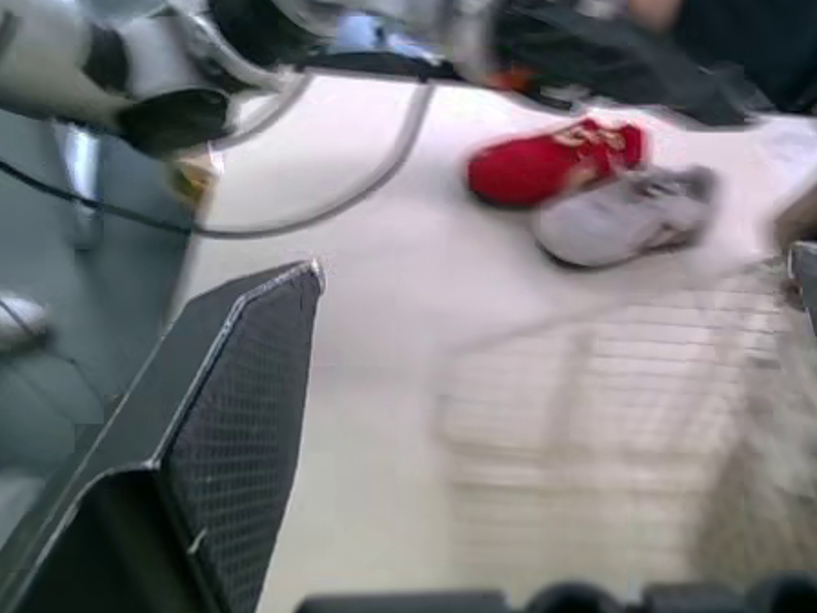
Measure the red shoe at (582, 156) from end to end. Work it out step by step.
Real span ≈ 16.4 cm
Edges: (470, 187), (644, 139)
Span in pixels = √((644 - 470)² + (187 - 139)²) = 180 px
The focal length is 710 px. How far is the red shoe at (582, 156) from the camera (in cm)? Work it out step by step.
Distance from the camera = focal length × real span / span in pixels = 710 × 16.4 / 180 = 64.7 cm
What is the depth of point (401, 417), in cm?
44.5
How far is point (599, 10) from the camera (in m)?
0.30
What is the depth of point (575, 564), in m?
0.40
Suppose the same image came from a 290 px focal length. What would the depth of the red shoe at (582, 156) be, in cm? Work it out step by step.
Distance from the camera = focal length × real span / span in pixels = 290 × 16.4 / 180 = 26.4 cm
